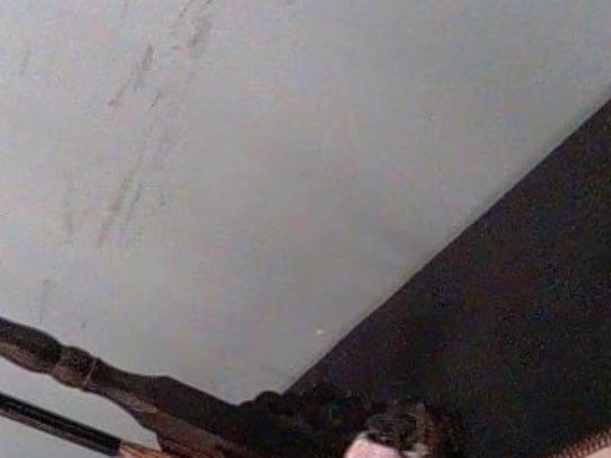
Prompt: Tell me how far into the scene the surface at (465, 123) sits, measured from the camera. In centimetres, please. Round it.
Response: 34 cm

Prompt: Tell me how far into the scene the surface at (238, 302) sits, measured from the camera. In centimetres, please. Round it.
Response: 44 cm

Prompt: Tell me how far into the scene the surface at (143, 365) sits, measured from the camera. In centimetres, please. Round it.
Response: 49 cm

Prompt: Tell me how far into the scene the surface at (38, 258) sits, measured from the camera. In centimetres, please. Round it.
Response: 43 cm

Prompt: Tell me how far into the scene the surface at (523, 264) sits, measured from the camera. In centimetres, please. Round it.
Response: 32 cm

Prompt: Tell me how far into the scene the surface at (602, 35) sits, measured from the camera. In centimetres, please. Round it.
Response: 31 cm

